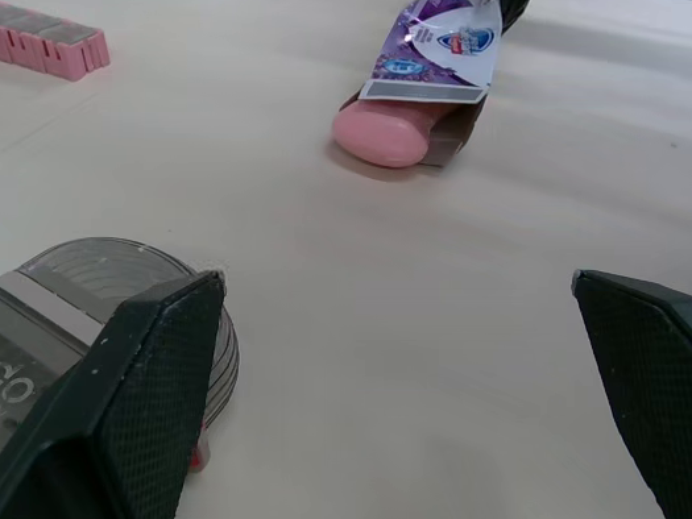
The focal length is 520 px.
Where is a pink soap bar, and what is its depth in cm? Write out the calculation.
Pixel: (386, 135)
Edges: (332, 131), (431, 137)
Span in pixels = √((431 − 332)² + (137 − 131)²) = 99 px
Physical span ≈ 4.7 cm
Distance = focal length × physical span ÷ span in pixels = 520 × 4.7 ÷ 99 = 24.7 cm
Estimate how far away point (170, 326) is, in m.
0.07
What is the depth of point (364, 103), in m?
0.25
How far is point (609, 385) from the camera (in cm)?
8.9
